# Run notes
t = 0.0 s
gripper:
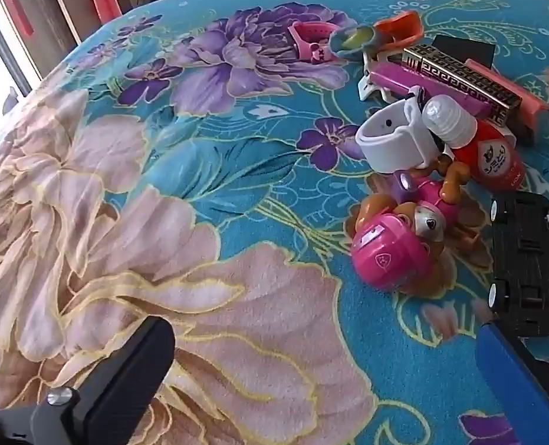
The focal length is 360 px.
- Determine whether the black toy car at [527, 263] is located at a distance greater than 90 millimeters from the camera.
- yes
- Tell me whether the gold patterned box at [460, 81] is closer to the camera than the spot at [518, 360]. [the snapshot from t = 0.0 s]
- no
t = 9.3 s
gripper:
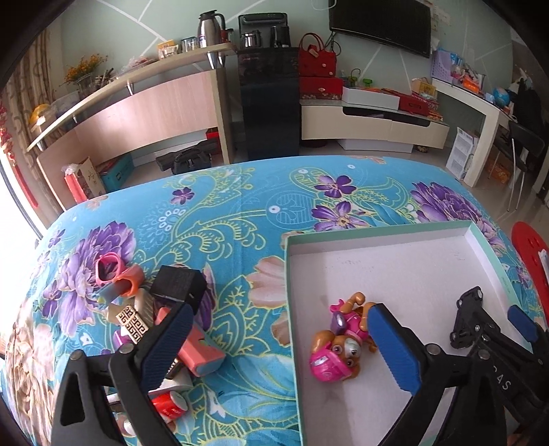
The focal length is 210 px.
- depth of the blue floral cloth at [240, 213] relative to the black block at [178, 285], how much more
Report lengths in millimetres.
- 94 millimeters
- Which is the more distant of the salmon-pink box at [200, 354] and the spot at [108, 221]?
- the spot at [108, 221]
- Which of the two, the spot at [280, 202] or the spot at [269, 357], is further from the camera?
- the spot at [280, 202]
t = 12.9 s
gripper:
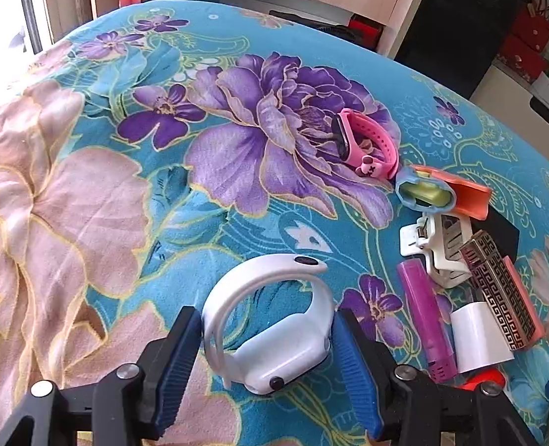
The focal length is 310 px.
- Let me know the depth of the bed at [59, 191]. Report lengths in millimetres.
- 160 millimeters
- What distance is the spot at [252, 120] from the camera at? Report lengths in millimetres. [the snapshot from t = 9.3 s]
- 1037 millimeters
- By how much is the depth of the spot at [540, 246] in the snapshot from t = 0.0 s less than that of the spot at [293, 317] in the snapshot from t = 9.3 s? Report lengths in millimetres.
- 60 millimeters
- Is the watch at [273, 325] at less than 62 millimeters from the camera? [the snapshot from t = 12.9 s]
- no
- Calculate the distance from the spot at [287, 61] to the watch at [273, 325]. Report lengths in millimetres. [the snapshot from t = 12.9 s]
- 268 millimeters
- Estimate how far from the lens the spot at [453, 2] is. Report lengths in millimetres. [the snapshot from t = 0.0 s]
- 316 millimeters
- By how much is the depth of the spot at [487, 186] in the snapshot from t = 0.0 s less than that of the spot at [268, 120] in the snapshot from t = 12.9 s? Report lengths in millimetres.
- 58 millimeters
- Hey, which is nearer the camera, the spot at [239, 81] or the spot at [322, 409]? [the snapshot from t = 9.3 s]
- the spot at [322, 409]
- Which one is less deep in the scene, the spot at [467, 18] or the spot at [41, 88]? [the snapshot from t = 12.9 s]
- the spot at [41, 88]
